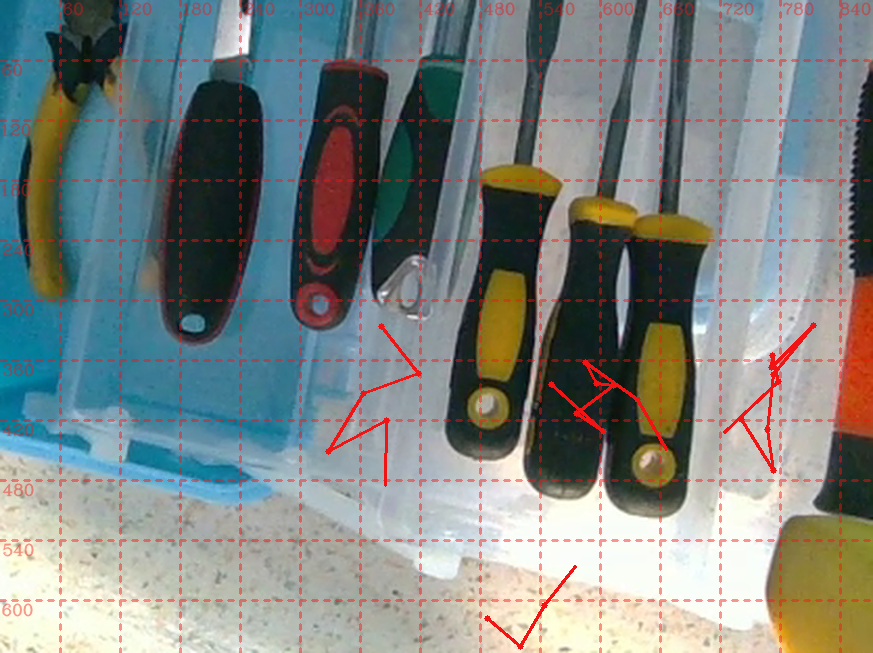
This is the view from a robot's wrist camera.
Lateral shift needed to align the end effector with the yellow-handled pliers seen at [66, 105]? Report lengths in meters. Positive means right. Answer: -0.105
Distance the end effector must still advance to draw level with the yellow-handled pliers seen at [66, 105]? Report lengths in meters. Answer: 0.220
